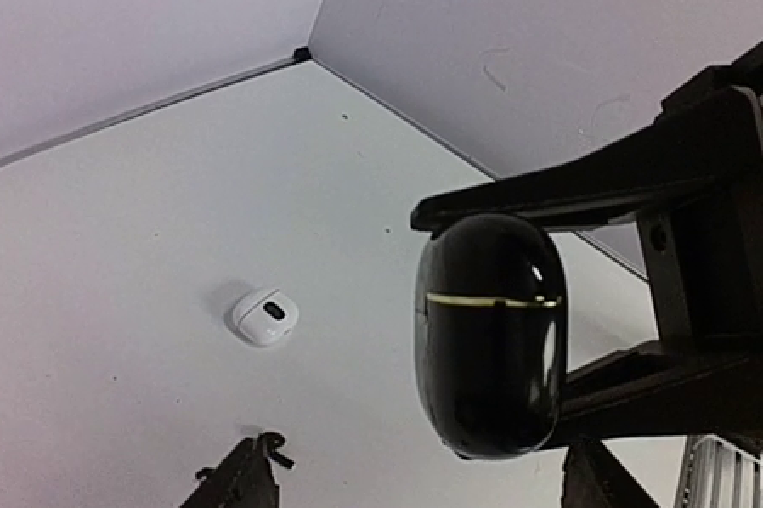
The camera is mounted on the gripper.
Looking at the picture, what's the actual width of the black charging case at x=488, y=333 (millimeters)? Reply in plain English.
The black charging case at x=488, y=333: about 27 millimetres.
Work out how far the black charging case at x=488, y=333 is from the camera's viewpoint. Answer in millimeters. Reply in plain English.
Approximately 92 millimetres.
